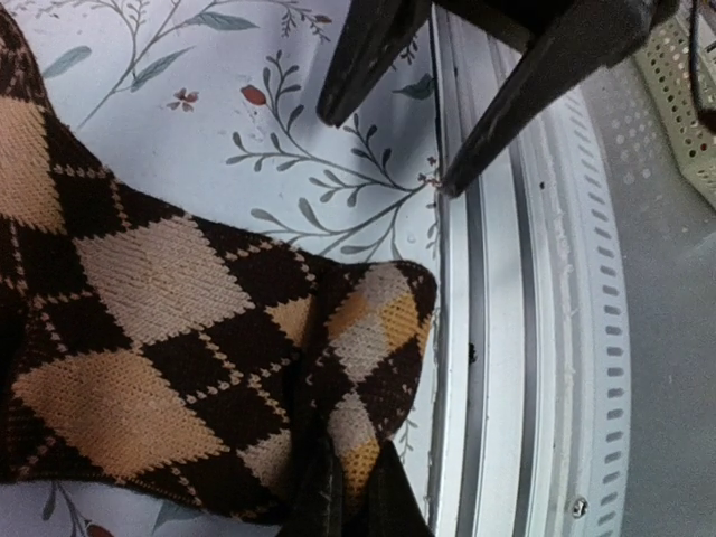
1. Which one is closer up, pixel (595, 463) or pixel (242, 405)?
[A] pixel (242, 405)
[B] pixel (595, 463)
[A]
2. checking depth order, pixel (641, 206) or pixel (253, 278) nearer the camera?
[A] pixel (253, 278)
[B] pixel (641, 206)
[A]
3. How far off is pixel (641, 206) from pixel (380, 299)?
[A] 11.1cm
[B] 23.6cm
[B]
